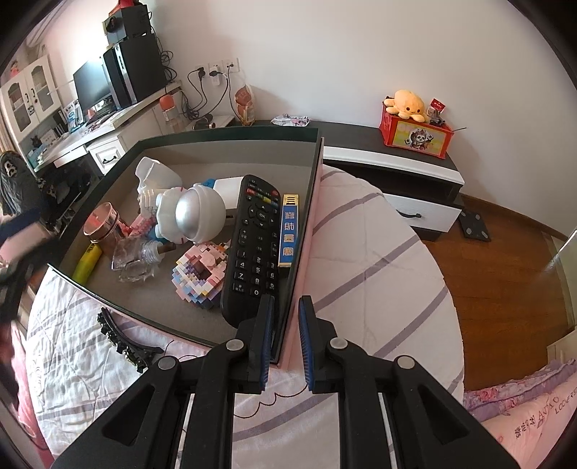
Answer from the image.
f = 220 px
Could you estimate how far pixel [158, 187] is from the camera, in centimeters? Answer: The z-distance from the camera to pixel [158, 187] is 21.7 centimeters.
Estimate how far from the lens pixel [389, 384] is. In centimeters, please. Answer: Measured from the camera, pixel [389, 384] is 6.3 centimeters away.
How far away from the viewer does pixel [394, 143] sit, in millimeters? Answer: The range from the camera to pixel [394, 143] is 849 millimeters.
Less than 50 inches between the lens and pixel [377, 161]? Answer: Yes
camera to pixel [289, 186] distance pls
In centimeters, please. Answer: The estimated depth of pixel [289, 186] from the camera is 24.8 centimeters.
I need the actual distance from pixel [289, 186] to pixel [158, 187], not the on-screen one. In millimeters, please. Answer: Between pixel [289, 186] and pixel [158, 187], the distance is 151 millimeters.
